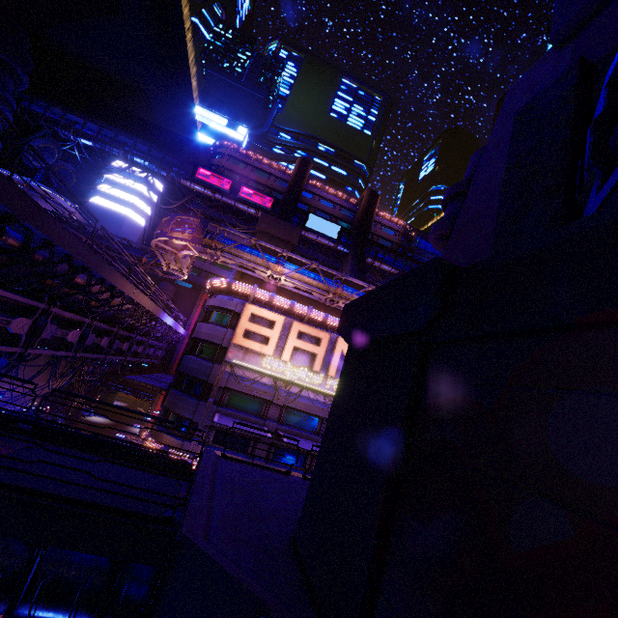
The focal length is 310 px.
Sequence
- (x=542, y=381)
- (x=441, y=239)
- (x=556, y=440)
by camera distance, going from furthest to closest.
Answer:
(x=441, y=239), (x=542, y=381), (x=556, y=440)

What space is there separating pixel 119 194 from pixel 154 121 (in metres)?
37.6

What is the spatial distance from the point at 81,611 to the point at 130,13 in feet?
261

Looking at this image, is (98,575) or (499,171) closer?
(98,575)

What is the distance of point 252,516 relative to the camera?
7102 millimetres

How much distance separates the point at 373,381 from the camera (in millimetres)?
5613

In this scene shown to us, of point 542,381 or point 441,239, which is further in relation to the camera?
point 441,239

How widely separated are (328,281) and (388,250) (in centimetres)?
3937

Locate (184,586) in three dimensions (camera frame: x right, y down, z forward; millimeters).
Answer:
(-1991, 4454, 4957)

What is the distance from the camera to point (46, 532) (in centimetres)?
588

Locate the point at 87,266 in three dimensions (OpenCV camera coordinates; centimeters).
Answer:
(-970, -188, 1352)

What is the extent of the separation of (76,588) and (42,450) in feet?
13.0

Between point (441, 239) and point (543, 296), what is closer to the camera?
point (543, 296)

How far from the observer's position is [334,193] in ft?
217

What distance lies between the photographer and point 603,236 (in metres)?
2.60

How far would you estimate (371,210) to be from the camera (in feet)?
199

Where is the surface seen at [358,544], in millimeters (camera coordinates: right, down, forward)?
(690, 3264, 4289)

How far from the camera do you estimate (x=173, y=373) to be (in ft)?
149

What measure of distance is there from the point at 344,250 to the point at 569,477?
59023 millimetres

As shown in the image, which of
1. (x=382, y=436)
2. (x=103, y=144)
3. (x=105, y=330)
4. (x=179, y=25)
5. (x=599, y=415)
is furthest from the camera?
(x=179, y=25)

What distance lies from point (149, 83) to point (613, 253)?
89.3m

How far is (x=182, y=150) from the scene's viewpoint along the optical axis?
211ft

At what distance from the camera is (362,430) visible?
535cm
